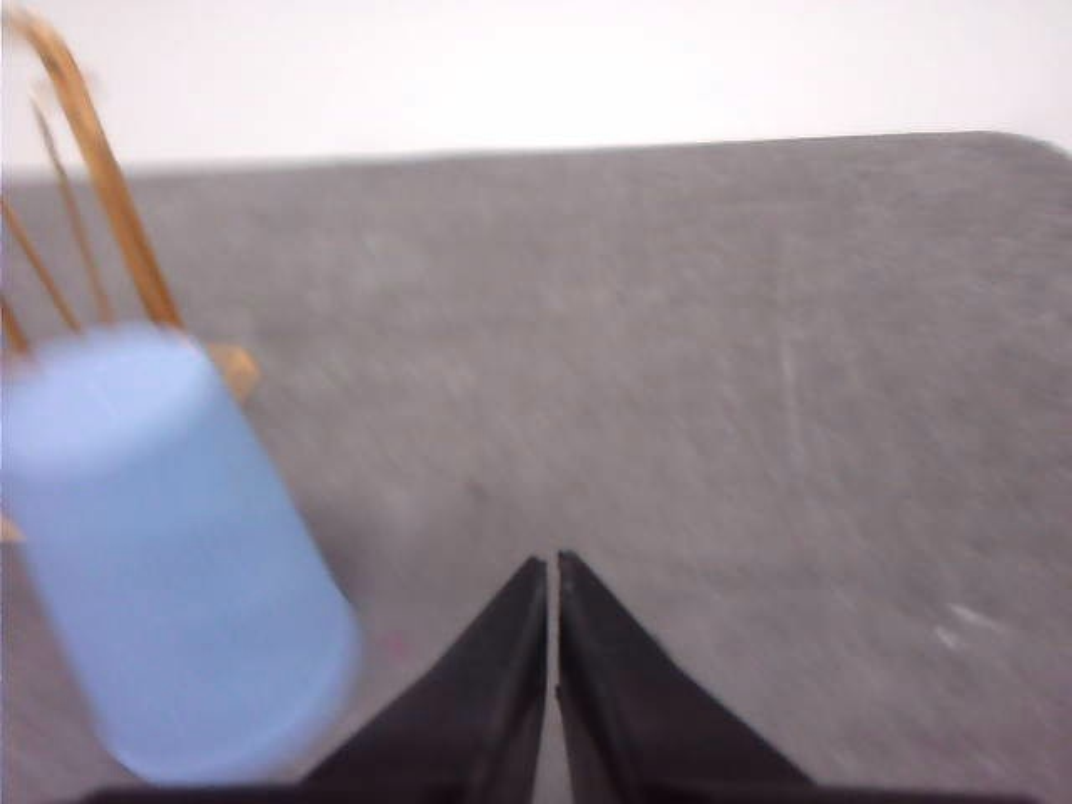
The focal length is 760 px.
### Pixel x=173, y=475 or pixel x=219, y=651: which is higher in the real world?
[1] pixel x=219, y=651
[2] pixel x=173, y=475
[2] pixel x=173, y=475

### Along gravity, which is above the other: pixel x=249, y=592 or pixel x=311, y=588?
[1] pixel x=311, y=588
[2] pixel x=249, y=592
[2] pixel x=249, y=592

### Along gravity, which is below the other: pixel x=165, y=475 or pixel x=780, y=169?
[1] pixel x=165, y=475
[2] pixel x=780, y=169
[2] pixel x=780, y=169

